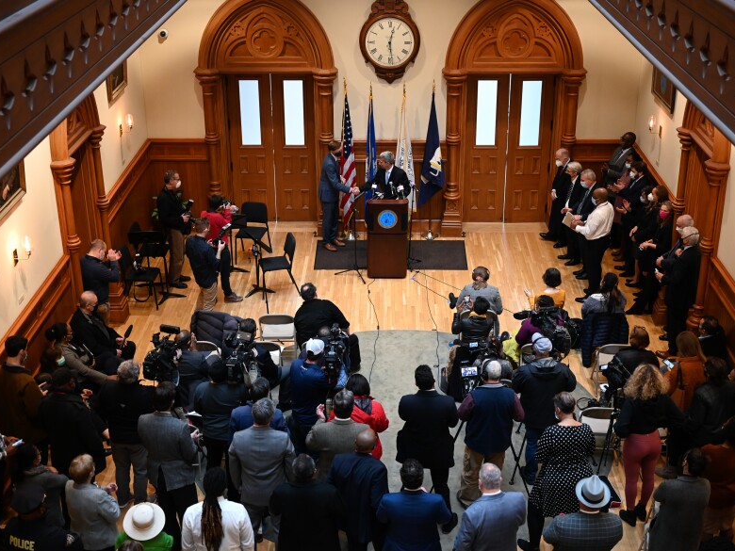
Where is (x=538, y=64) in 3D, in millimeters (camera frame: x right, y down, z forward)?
(2547, -3144, 13443)

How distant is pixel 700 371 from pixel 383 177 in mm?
5759

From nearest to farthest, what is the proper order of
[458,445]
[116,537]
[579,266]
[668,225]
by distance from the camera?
[116,537]
[458,445]
[668,225]
[579,266]

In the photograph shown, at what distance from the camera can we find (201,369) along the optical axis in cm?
801

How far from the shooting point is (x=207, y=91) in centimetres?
1360

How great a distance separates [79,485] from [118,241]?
6374 millimetres

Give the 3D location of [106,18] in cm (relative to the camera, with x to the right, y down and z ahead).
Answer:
(-191, -187, 662)

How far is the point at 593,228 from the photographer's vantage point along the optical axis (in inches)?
443

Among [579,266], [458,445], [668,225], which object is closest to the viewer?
[458,445]

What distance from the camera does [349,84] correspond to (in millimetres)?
13646

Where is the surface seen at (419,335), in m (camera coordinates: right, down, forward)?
(0.63, 0.72, 10.87)

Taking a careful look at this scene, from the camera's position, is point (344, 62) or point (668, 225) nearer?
point (668, 225)

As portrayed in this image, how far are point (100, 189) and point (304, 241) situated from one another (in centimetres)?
377

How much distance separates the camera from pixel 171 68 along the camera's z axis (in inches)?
535

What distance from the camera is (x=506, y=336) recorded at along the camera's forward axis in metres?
8.98

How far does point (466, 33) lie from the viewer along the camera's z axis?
13.2m

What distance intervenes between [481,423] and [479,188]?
25.0 ft

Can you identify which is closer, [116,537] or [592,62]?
[116,537]

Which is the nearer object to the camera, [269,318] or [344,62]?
[269,318]

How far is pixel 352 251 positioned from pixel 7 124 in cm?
891

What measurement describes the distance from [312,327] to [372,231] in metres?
3.72

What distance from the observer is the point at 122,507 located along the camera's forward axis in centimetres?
779

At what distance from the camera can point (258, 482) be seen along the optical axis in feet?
22.1
